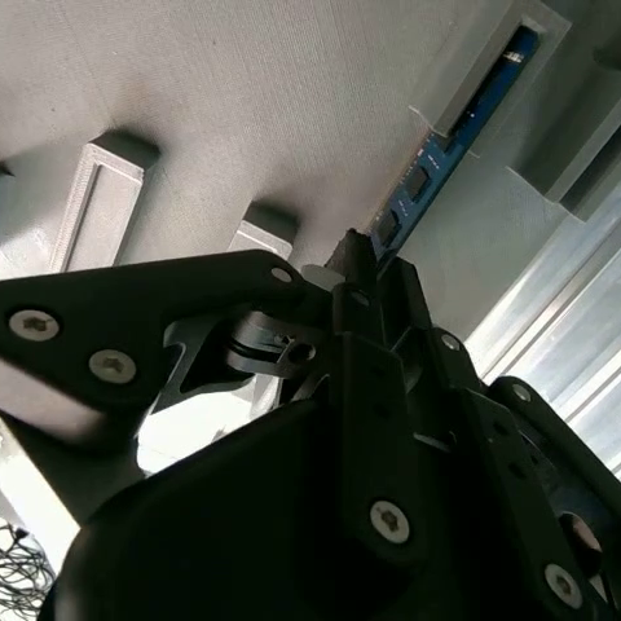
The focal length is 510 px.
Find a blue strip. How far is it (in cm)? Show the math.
Pixel: (440, 154)
Edge pixels: (375, 248), (526, 29)
Span in the image = sqrt((526 - 375)**2 + (248 - 29)**2) = 266 px
True span ~ 6.8 cm
Distance = focal length * true span / span in the image = 510 * 6.8 / 266 = 13.0 cm
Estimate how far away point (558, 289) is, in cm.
18.2
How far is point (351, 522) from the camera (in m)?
0.06
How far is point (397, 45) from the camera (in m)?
0.14
